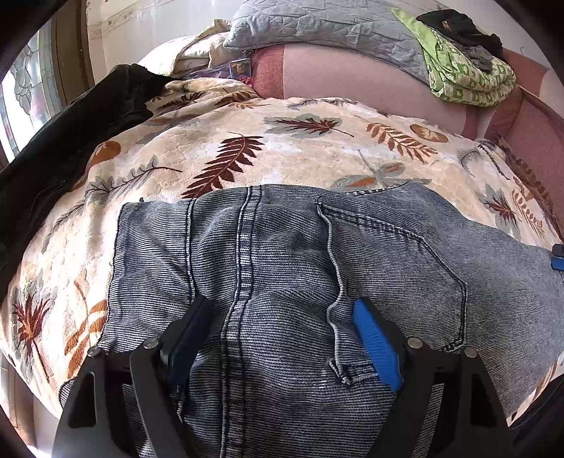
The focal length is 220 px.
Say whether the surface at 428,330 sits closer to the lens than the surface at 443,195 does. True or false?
True.
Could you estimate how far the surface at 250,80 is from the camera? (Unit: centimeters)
50.6 centimeters.
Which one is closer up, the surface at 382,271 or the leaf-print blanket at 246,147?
The surface at 382,271.
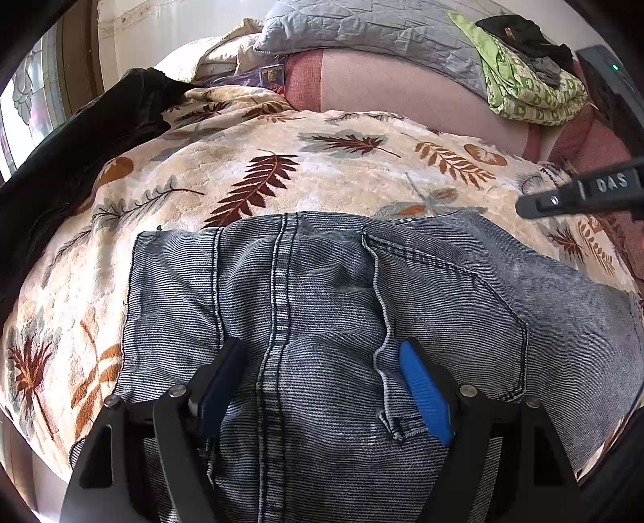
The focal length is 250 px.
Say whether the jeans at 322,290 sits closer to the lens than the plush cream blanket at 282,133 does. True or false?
True.
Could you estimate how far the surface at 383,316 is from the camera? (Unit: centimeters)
11.5 centimeters.
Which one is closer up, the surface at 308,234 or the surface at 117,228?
The surface at 308,234.
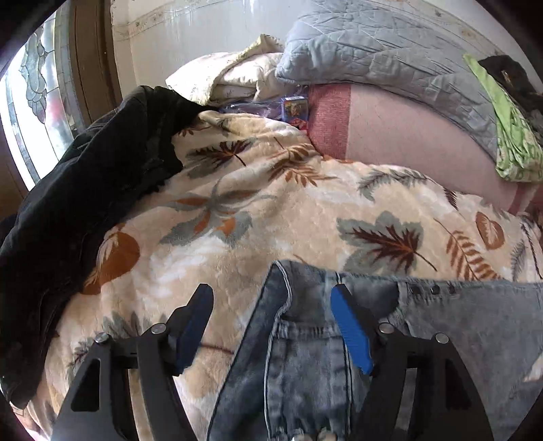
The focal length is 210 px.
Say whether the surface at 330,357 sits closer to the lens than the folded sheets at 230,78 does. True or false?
True.
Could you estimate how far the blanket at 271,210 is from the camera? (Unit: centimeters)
27.7 centimeters.
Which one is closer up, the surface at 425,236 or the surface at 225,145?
The surface at 425,236.
